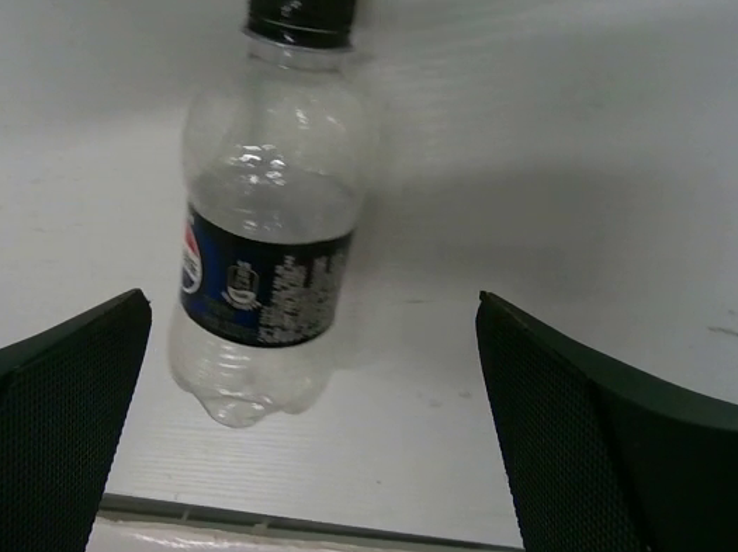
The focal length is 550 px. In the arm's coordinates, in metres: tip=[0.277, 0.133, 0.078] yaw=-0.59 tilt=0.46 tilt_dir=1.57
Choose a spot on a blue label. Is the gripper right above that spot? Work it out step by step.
Blue label: at (255, 292)
Going straight down, the gripper lands at: (338, 256)
Gap right in the image ≈ -0.022 m
Gap up in the image ≈ -0.008 m
Image right, in the arm's axes = (cos(yaw), sin(yaw)) = (cos(-0.59), sin(-0.59)) = (0.831, -0.556)
Image up, in the arm's axes = (-sin(yaw), cos(yaw)) = (0.556, 0.831)
Move = gap right × image right + gap up × image up = -0.022 × (0.831, -0.556) + (-0.008) × (0.556, 0.831) = (-0.023, 0.006) m
New position = tip + move = (0.277, 0.133) + (-0.023, 0.006) = (0.254, 0.139) m
Distance to move = √((-0.023)² + 0.006²) = 0.024 m
Lined up (within 0.02 m)? 0.024 ≥ 0.02, so no
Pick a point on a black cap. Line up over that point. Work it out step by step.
Black cap: at (301, 4)
Going straight down, the gripper lands at: (338, 256)
Gap right in the image ≈ -0.011 m
Gap up in the image ≈ 0.072 m
Image right, in the arm's axes = (cos(yaw), sin(yaw)) = (cos(-0.59), sin(-0.59)) = (0.831, -0.556)
Image up, in the arm's axes = (-sin(yaw), cos(yaw)) = (0.556, 0.831)
Move = gap right × image right + gap up × image up = -0.011 × (0.831, -0.556) + 0.072 × (0.556, 0.831) = (0.031, 0.066) m
New position = tip + move = (0.277, 0.133) + (0.031, 0.066) = (0.308, 0.199) m
Distance to move = √(0.031² + 0.066²) = 0.073 m
Lined up before moving (within 0.02 m)? 0.073 ≥ 0.02, so no
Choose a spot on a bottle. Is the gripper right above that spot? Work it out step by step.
Bottle: at (280, 141)
Going straight down, the gripper lands at: (338, 256)
Gap right in the image ≈ -0.017 m
Gap up in the image ≈ 0.037 m
Image right, in the arm's axes = (cos(yaw), sin(yaw)) = (cos(-0.59), sin(-0.59)) = (0.831, -0.556)
Image up, in the arm's axes = (-sin(yaw), cos(yaw)) = (0.556, 0.831)
Move = gap right × image right + gap up × image up = -0.017 × (0.831, -0.556) + 0.037 × (0.556, 0.831) = (0.006, 0.040) m
New position = tip + move = (0.277, 0.133) + (0.006, 0.040) = (0.283, 0.173) m
Distance to move = √(0.006² + 0.040²) = 0.040 m
Lined up (within 0.02 m)? 0.040 ≥ 0.02, so no
